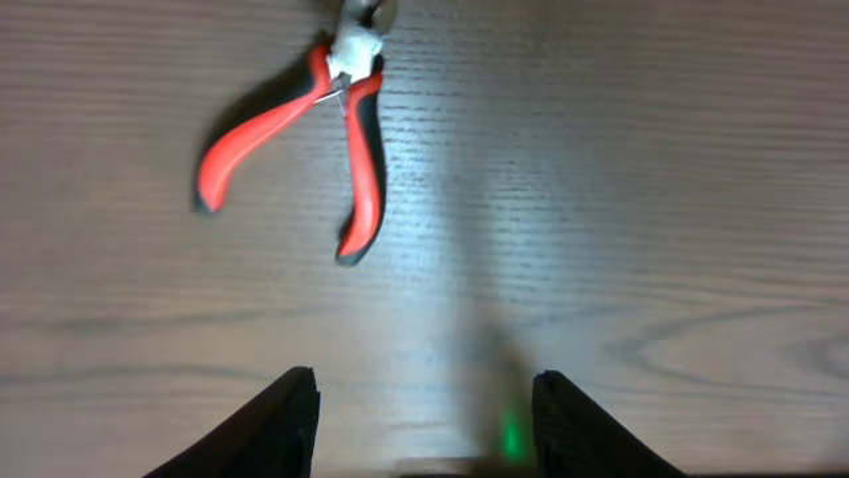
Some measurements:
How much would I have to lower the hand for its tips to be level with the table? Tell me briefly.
The drop is 3.8 in.
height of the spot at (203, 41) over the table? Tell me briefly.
Its height is 0.0 in.
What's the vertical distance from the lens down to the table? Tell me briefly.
The camera is at 5.9 in.
